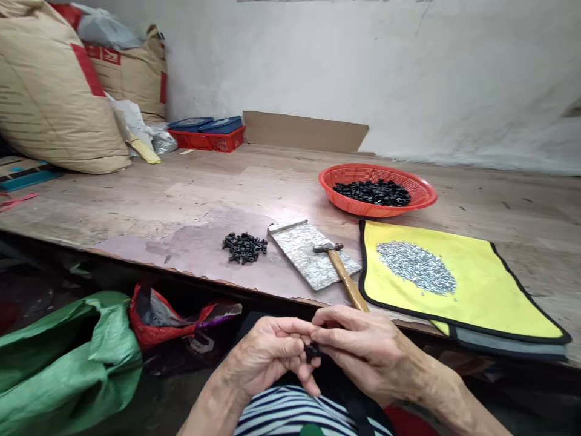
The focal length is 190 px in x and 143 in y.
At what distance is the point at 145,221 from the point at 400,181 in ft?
2.49

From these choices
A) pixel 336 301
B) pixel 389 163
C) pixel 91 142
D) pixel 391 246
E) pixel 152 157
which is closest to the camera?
pixel 336 301

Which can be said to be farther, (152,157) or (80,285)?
(80,285)

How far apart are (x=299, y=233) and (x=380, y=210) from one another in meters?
0.21

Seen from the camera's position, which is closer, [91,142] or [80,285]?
[91,142]

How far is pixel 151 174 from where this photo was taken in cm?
69.6

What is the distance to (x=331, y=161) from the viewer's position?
2.918 ft

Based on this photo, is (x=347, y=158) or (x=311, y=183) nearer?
(x=311, y=183)

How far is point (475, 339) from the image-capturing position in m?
0.31

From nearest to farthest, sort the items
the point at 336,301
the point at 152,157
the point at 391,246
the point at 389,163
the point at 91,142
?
the point at 336,301, the point at 391,246, the point at 91,142, the point at 152,157, the point at 389,163

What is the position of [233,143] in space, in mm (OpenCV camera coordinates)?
(-281, -490, 920)

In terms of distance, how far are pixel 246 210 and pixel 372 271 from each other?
0.37m

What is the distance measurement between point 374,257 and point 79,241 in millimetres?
680

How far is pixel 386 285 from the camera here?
37.2cm

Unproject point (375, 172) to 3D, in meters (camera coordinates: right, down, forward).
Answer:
(0.280, -0.200, 0.655)

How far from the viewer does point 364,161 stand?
0.92m

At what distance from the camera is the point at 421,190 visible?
0.56 meters

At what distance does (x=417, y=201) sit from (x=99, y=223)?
857mm

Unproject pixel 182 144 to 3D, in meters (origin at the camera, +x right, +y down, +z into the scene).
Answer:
(-0.555, -0.500, 0.939)

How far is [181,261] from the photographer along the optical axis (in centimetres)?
38.5

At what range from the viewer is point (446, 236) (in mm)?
500

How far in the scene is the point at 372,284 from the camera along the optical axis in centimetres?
37.4

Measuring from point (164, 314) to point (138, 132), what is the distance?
915 mm
